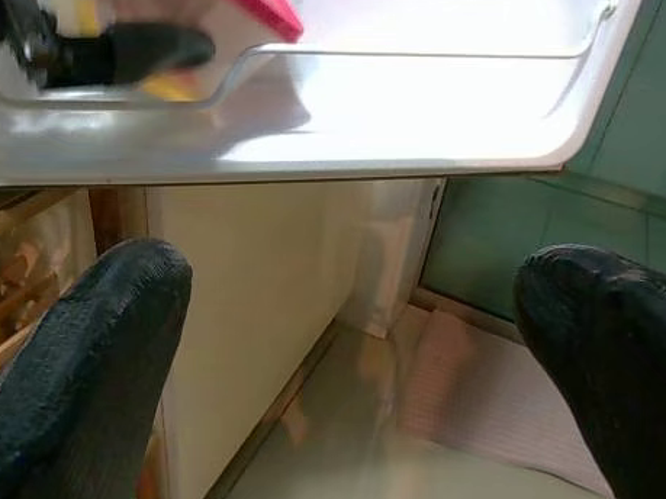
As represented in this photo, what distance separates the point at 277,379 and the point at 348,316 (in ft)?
0.775

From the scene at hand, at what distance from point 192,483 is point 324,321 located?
323 millimetres

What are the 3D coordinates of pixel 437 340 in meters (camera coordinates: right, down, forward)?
(0.181, 0.158, 1.045)

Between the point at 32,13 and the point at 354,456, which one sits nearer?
the point at 32,13

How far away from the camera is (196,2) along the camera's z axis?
22.5cm

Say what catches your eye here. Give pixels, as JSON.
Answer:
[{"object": "door shelf", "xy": [420, 128]}, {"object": "white cabinet", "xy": [261, 305]}]

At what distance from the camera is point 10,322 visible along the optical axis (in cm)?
47.0

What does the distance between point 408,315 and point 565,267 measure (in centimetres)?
100.3

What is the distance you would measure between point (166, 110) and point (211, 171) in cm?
3.7

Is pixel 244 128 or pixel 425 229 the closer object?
pixel 244 128

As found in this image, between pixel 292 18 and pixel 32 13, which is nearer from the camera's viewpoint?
pixel 32 13

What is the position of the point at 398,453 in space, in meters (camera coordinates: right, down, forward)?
(0.098, 0.310, 0.915)

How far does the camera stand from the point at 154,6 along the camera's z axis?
0.216m

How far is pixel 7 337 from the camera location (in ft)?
1.544

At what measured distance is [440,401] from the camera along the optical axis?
97.0cm

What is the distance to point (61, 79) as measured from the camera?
19.5 cm

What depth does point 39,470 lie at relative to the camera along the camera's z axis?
5.4 centimetres

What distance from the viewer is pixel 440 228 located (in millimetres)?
1234
